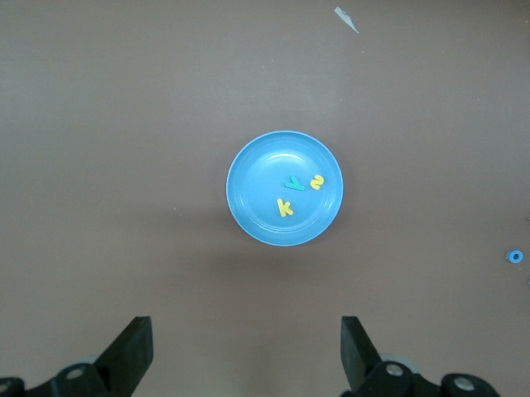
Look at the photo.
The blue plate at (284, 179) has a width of 19.6 cm.
